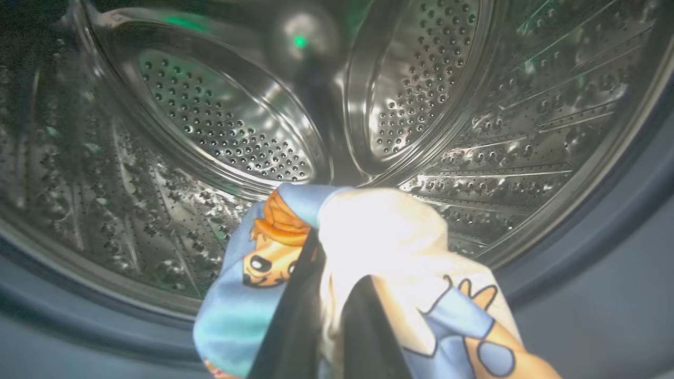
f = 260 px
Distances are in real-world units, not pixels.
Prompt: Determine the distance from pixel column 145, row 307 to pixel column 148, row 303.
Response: 0.3 centimetres.

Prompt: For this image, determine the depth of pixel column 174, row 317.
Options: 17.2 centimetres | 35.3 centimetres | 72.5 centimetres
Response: 17.2 centimetres

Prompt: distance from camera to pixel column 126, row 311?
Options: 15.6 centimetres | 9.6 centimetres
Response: 15.6 centimetres

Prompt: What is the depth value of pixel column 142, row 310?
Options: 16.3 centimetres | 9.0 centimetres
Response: 16.3 centimetres

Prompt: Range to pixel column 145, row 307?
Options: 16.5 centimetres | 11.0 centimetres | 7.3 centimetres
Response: 16.5 centimetres

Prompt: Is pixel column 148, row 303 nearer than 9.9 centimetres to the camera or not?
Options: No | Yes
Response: No

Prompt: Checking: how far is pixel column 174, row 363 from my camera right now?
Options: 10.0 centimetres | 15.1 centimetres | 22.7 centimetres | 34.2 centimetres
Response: 15.1 centimetres

